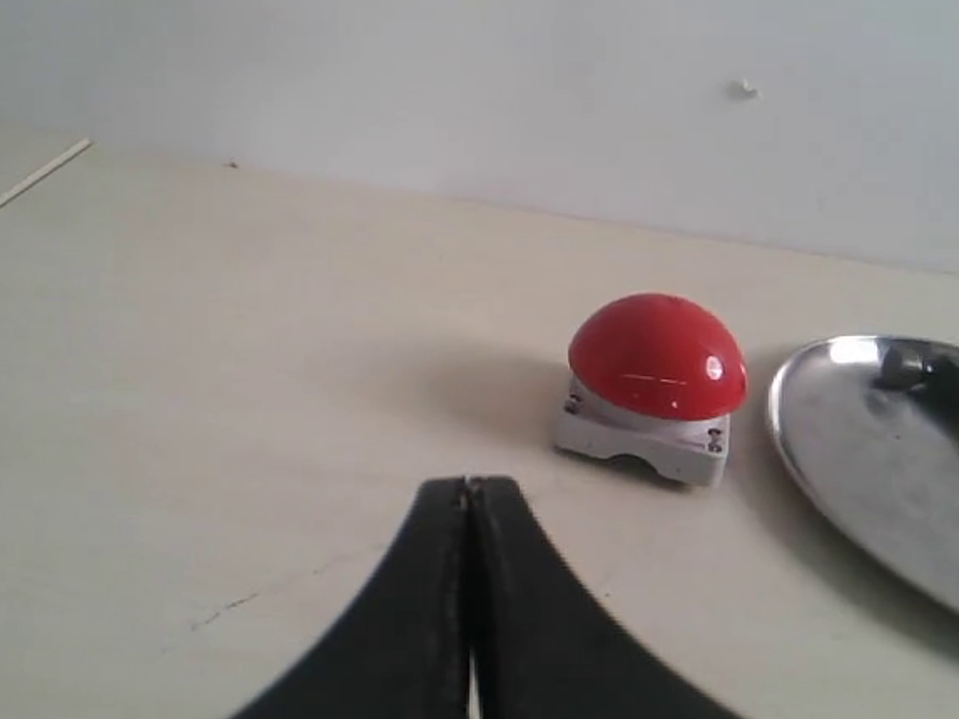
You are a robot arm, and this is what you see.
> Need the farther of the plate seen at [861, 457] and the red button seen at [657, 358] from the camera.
The plate
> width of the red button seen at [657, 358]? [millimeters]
78 mm
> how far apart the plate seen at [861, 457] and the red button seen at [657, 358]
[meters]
0.160 m
